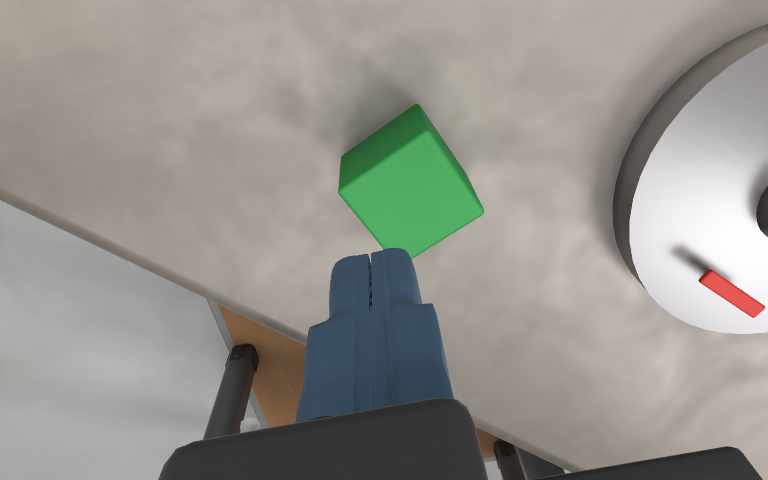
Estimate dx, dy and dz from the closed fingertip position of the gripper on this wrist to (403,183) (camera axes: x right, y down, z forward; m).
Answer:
(0.009, -0.038, 0.067)

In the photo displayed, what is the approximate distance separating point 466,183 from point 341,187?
0.051 metres

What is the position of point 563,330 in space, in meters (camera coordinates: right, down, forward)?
(0.103, 0.052, 0.319)

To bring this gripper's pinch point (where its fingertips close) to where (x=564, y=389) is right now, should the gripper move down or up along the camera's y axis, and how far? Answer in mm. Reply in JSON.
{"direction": "down", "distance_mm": 77}

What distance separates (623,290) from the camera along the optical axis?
308mm

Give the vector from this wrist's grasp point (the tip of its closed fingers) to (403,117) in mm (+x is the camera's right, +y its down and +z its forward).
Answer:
(10, -70, 90)

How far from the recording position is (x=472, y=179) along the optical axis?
10.75 inches

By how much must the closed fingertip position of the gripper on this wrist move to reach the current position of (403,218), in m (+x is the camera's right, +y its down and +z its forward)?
(0.009, -0.024, 0.074)

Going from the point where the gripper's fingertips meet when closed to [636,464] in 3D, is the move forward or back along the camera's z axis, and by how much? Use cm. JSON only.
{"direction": "back", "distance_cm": 9.0}

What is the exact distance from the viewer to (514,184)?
0.903 feet

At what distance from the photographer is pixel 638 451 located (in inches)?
14.49

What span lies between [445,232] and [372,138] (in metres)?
0.056

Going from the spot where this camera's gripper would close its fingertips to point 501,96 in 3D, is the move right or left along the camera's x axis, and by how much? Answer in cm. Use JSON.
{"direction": "right", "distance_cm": 5.5}

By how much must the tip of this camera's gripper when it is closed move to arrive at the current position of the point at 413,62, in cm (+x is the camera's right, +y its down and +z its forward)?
(1.4, -9.4, 8.8)

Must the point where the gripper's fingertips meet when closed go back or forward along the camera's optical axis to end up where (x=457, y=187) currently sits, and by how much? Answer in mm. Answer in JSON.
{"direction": "forward", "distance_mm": 68}

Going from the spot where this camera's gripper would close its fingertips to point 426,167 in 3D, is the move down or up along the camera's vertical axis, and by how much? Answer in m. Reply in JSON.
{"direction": "up", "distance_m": 0.044}

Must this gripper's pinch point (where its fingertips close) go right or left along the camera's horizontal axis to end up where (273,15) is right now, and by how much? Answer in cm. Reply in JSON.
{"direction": "left", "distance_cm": 4.6}

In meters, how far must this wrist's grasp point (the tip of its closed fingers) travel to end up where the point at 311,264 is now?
0.139

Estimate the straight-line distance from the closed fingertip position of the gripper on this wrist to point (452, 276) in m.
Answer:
0.146

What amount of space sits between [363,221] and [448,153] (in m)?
0.047
